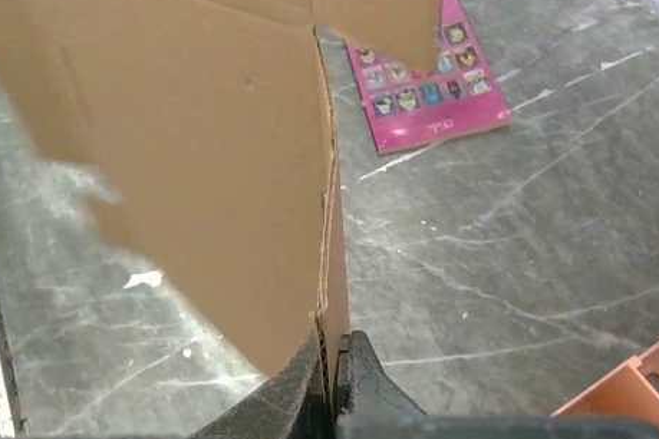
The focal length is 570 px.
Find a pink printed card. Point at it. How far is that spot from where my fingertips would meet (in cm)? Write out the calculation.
Where the fingertips would meet: at (350, 336), depth ≈ 14.9 cm
Pink printed card: at (414, 108), depth ≈ 54.8 cm
Ahead = object depth - fingertip depth = 54.8 - 14.9 = 39.9 cm
Right of the fingertips ≈ 5.3 cm
Down from the fingertips ≈ -17.7 cm
Total distance = sqrt(ahead^2 + right^2 + down^2) = sqrt(39.9^2 + 5.3^2 + (-17.7)^2) = 44.0 cm
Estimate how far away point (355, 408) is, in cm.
9.0
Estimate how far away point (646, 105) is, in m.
0.537
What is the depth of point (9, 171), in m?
0.557
